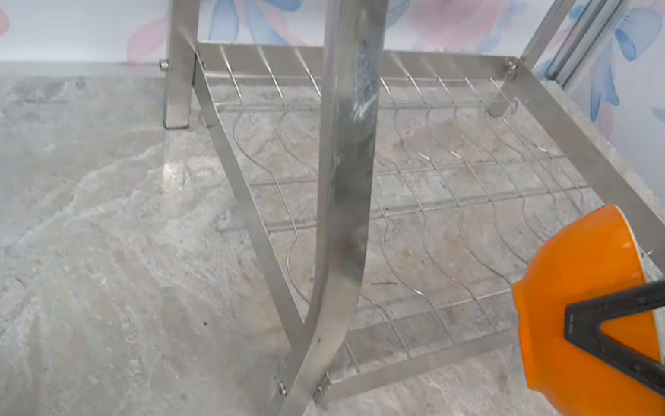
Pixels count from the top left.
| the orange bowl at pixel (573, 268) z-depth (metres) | 0.239 |
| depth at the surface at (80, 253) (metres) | 0.349 |
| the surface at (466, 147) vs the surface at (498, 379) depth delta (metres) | 0.187 |
